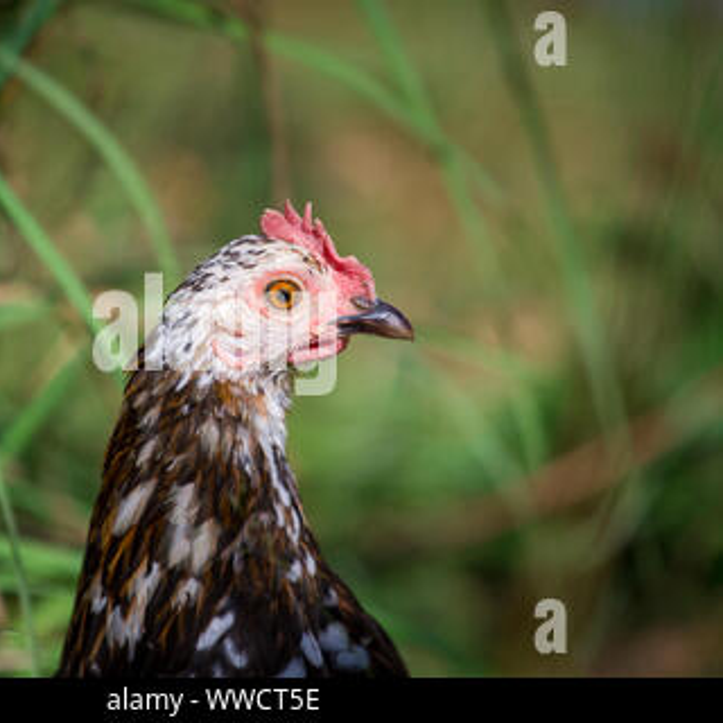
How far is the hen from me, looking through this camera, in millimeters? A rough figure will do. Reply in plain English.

Looking through the camera, the hen is about 462 millimetres away.

